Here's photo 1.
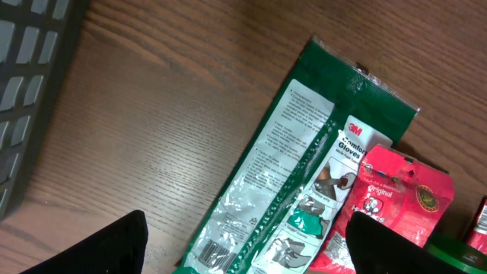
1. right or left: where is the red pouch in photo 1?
right
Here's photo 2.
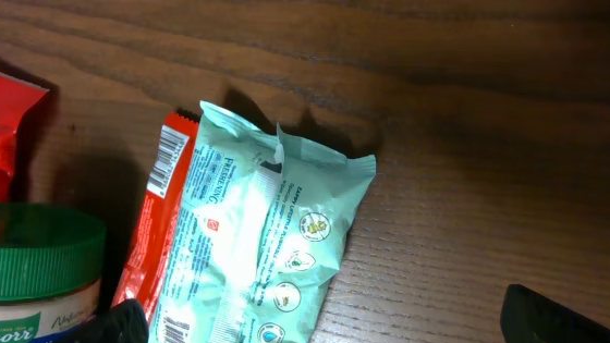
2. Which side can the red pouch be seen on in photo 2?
left
